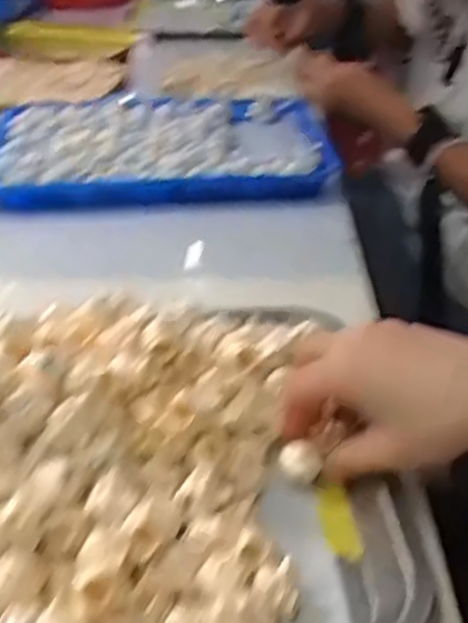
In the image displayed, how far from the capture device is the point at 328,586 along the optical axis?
343 millimetres

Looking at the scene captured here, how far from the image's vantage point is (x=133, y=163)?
2.426ft

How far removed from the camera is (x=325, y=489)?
1.275ft

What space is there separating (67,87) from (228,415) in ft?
2.307

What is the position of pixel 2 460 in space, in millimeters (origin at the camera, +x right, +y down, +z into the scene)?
(-99, 64, 345)

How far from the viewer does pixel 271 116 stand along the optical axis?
882mm

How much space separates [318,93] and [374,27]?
0.935 feet

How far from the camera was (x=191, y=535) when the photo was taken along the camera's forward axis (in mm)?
337

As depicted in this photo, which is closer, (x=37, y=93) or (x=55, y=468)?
(x=55, y=468)

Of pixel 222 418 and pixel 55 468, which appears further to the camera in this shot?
pixel 222 418

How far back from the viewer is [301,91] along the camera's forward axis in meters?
0.909

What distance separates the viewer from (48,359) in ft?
1.194

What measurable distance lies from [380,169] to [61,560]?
0.790m

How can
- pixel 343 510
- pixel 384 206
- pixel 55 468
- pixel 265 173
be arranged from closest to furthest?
pixel 55 468
pixel 343 510
pixel 265 173
pixel 384 206

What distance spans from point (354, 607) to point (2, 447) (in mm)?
167

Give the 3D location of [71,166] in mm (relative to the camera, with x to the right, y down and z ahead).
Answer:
(-142, -128, 701)

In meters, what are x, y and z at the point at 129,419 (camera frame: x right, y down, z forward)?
(-0.050, 0.052, 0.384)

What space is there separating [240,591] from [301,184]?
17.47 inches

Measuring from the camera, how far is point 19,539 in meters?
0.320

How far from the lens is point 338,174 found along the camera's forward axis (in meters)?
0.713

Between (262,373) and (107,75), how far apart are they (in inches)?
26.00

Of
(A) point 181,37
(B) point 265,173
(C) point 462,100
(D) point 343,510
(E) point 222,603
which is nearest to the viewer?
(E) point 222,603

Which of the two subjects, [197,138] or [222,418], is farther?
[197,138]
